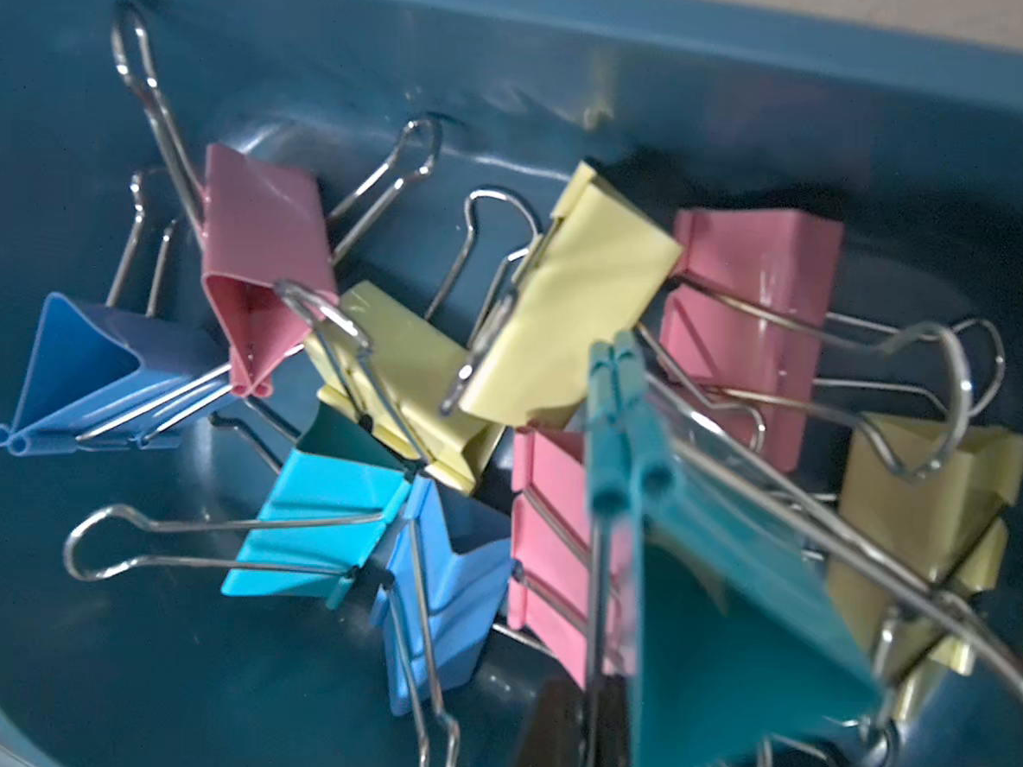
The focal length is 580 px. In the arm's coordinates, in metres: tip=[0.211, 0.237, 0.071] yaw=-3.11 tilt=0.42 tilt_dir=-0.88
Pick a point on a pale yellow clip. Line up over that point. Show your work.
Pale yellow clip: pixel (596, 275)
Spot straight below the gripper: (646, 567)
Error right in the picture ≈ -0.007 m
Error up in the picture ≈ 0.067 m
Picture right, in the arm's axes = (cos(yaw), sin(yaw)) = (cos(-3.11), sin(-3.11)) = (-1.000, -0.032)
Picture up, in the arm's axes = (-sin(yaw), cos(yaw)) = (0.032, -1.000)
Move = error right × picture right + error up × picture up = -0.007 × (-1.000, -0.032) + 0.067 × (0.032, -1.000) = (0.009, -0.067) m
Target = tip + move = (0.211, 0.237) + (0.009, -0.067) = (0.220, 0.170) m
Length of the move = √(0.009² + (-0.067)²) = 0.068 m
Lined up already (within 0.02 m)? 0.068 ≥ 0.02, so no
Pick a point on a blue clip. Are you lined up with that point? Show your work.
Blue clip: pixel (343, 473)
Spot straight below the gripper: (646, 567)
Error right in the picture ≈ -0.077 m
Error up in the picture ≈ 0.020 m
Picture right, in the arm's axes = (cos(yaw), sin(yaw)) = (cos(-3.11), sin(-3.11)) = (-1.000, -0.032)
Picture up, in the arm's axes = (-sin(yaw), cos(yaw)) = (0.032, -1.000)
Move = error right × picture right + error up × picture up = -0.077 × (-1.000, -0.032) + 0.020 × (0.032, -1.000) = (0.078, -0.018) m
Target = tip + move = (0.211, 0.237) + (0.078, -0.018) = (0.289, 0.219) m
Length of the move = √(0.078² + (-0.018)²) = 0.080 m
Lined up (within 0.02 m)? 0.080 ≥ 0.02, so no
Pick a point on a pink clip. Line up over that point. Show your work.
Pink clip: pixel (262, 229)
Spot straight below the gripper: (646, 567)
Error right in the picture ≈ -0.085 m
Error up in the picture ≈ 0.077 m
Picture right, in the arm's axes = (cos(yaw), sin(yaw)) = (cos(-3.11), sin(-3.11)) = (-1.000, -0.032)
Picture up, in the arm's axes = (-sin(yaw), cos(yaw)) = (0.032, -1.000)
Move = error right × picture right + error up × picture up = -0.085 × (-1.000, -0.032) + 0.077 × (0.032, -1.000) = (0.087, -0.074) m
Target = tip + move = (0.211, 0.237) + (0.087, -0.074) = (0.298, 0.163) m
Length of the move = √(0.087² + (-0.074)²) = 0.114 m
Lined up already (within 0.02 m)? 0.114 ≥ 0.02, so no
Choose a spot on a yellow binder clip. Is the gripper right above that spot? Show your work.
Yellow binder clip: pixel (417, 355)
Spot straight below the gripper: (646, 567)
Error right in the picture ≈ -0.055 m
Error up in the picture ≈ 0.050 m
Picture right, in the arm's axes = (cos(yaw), sin(yaw)) = (cos(-3.11), sin(-3.11)) = (-1.000, -0.032)
Picture up, in the arm's axes = (-sin(yaw), cos(yaw)) = (0.032, -1.000)
Move = error right × picture right + error up × picture up = -0.055 × (-1.000, -0.032) + 0.050 × (0.032, -1.000) = (0.057, -0.048) m
Target = tip + move = (0.211, 0.237) + (0.057, -0.048) = (0.268, 0.189) m
Length of the move = √(0.057² + (-0.048)²) = 0.075 m
Lined up (within 0.02 m)? 0.075 ≥ 0.02, so no
